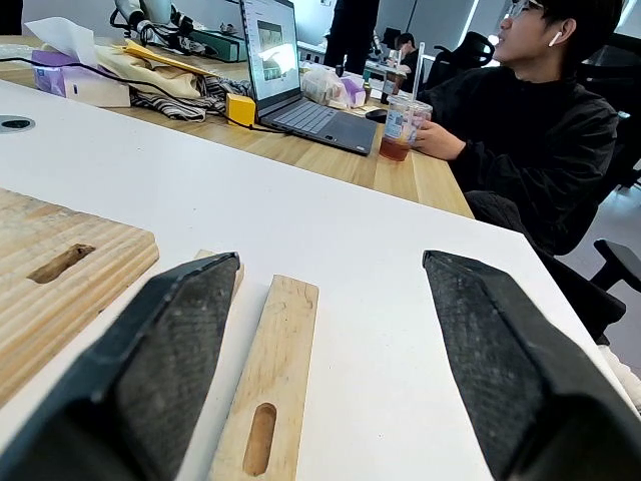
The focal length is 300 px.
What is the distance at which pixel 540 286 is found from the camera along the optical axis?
35.8 centimetres

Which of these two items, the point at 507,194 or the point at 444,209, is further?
the point at 507,194

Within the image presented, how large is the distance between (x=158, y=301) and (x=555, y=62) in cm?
105.0

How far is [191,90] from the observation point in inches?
22.34

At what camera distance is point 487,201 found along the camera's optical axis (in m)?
0.662

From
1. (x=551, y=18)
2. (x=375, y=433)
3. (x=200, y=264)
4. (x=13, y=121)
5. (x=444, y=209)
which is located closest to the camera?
(x=200, y=264)

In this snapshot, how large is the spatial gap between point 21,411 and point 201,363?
0.143 metres

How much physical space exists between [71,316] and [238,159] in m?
0.324

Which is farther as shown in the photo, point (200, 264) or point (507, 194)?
point (507, 194)

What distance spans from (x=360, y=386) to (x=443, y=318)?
5.01 inches

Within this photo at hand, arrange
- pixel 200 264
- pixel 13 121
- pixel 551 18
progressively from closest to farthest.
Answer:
pixel 200 264 → pixel 13 121 → pixel 551 18

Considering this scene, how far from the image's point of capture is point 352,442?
0.551ft

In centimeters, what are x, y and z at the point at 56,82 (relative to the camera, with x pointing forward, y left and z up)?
(46.1, 41.7, 25.6)

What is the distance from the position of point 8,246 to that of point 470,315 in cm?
24.6

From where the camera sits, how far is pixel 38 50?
1.518 feet

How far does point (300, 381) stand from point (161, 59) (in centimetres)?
63.3

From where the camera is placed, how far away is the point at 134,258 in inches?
8.10

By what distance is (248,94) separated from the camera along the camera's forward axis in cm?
64.7

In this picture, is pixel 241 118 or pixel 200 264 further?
pixel 241 118

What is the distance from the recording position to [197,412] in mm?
74

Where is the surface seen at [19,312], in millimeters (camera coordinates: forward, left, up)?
(147, 150, -31)

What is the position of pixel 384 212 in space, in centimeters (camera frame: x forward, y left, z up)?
(41.7, -7.8, 5.0)

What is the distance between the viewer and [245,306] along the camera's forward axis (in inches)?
9.02
